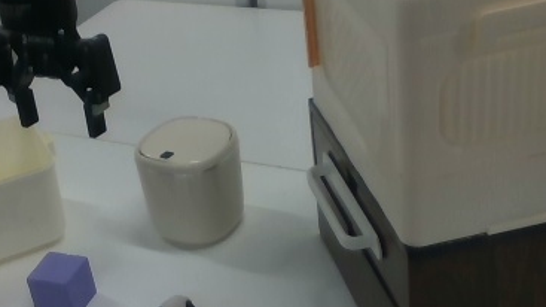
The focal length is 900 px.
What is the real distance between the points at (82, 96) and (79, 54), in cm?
4.1
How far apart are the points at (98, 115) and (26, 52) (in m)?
0.094
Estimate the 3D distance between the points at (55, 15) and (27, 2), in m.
0.029
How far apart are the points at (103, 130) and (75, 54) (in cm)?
8.0
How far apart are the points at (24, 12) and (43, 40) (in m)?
0.043
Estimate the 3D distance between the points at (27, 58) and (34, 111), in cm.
8.3
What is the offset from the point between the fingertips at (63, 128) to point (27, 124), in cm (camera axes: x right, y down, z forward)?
-4.0, -0.6, 1.4
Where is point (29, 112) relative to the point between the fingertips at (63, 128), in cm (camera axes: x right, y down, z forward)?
-3.9, -1.9, 1.3
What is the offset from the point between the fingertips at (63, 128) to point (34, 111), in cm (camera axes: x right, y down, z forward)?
-3.4, -2.1, 2.1
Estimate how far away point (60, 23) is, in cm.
86.2
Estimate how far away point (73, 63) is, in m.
0.897
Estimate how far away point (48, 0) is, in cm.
84.8
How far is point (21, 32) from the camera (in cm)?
85.9
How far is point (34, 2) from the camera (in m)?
0.845
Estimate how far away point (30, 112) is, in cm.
96.0
